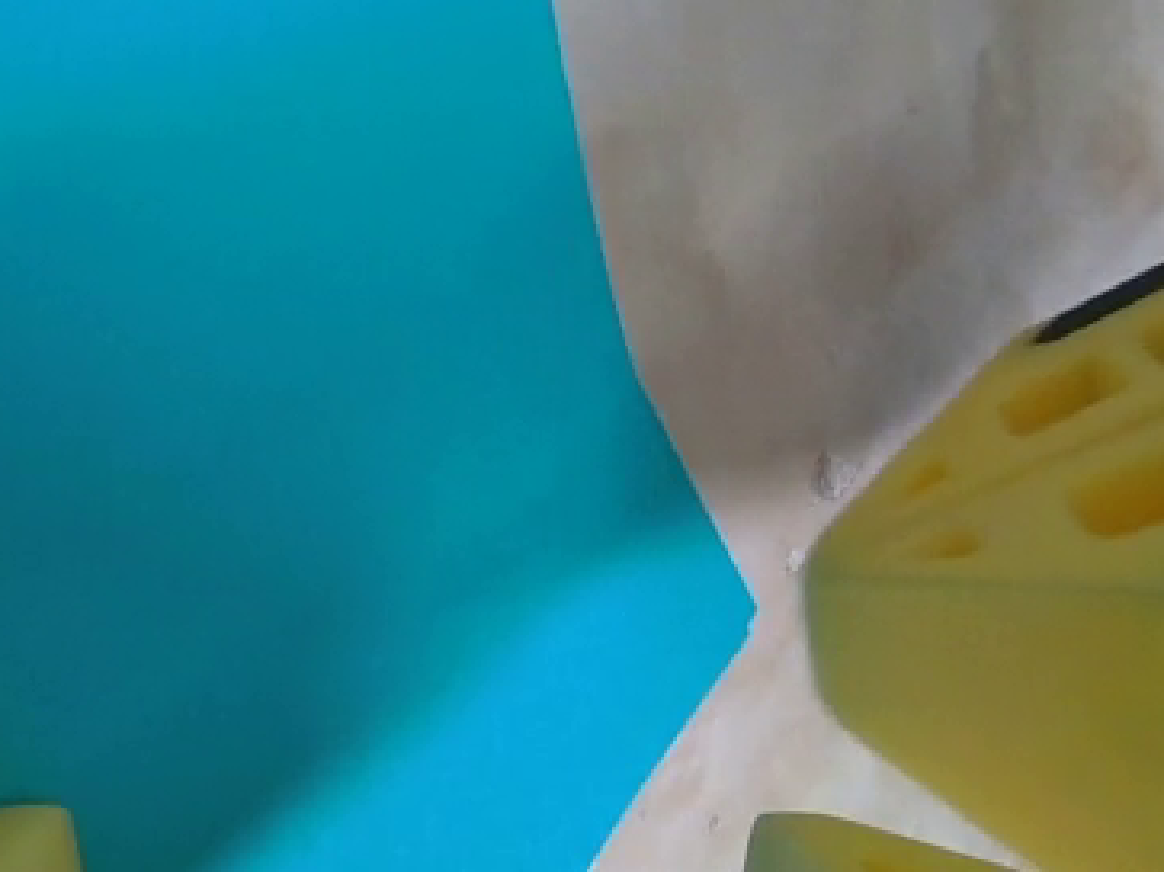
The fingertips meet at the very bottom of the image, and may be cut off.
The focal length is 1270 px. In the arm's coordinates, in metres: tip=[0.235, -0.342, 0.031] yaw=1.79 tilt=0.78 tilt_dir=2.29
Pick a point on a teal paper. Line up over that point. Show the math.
Teal paper: pixel (11, 331)
Spot straight below the gripper: (274, 794)
Gap right in the picture ~ -0.022 m
Gap up in the picture ~ 0.040 m
Picture right, in the arm's axes = (cos(yaw), sin(yaw)) = (cos(1.79), sin(1.79)) = (-0.217, 0.976)
Picture up, in the arm's axes = (-sin(yaw), cos(yaw)) = (-0.976, -0.217)
Move = gap right * picture right + gap up * picture up = -0.022 * (-0.217, 0.976) + 0.040 * (-0.976, -0.217) = (-0.034, -0.030) m
New position = tip + move = (0.235, -0.342) + (-0.034, -0.030) = (0.201, -0.372) m
Length of the move = sqrt((-0.034)**2 + (-0.030)**2) = 0.045 m
Lined up already (within 0.02 m)? 0.045 >= 0.02, so no
